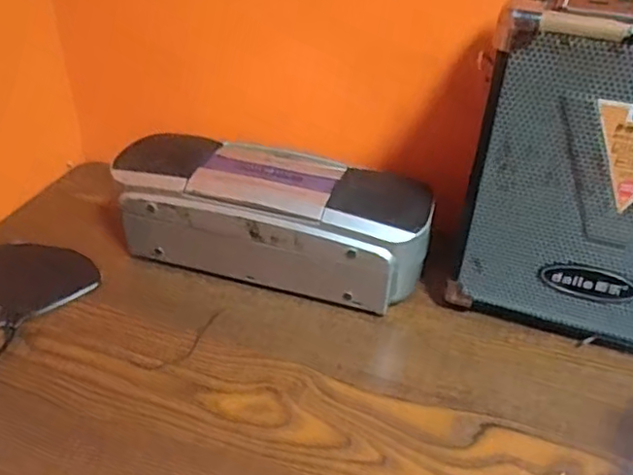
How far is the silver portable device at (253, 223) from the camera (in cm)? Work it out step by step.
Endpoints: (113, 178), (427, 254)
True span ≈ 29.0 cm
Span in the image = √((427 - 113)² + (254 - 178)²) = 323 px
Focal length ≈ 630 px
Distance from the camera = focal length × true span / span in the image = 630 × 29.0 / 323 = 56.6 cm
